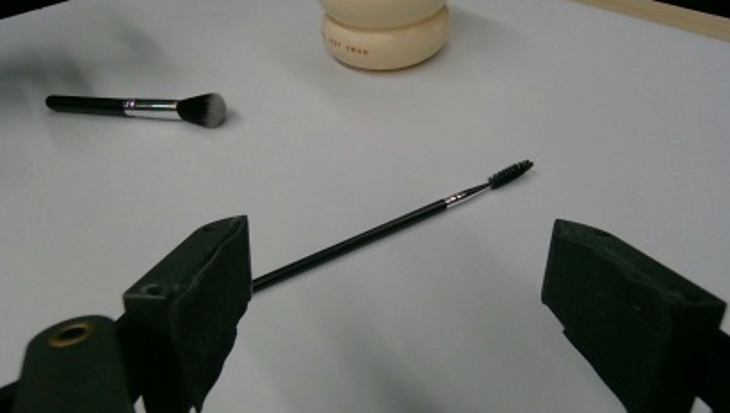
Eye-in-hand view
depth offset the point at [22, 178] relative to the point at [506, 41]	-6.4 cm
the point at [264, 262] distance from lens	19.1 cm
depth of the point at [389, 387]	14.9 cm
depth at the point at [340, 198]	21.5 cm
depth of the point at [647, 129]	23.2 cm
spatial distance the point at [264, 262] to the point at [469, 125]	15.2 cm
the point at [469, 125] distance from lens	24.7 cm
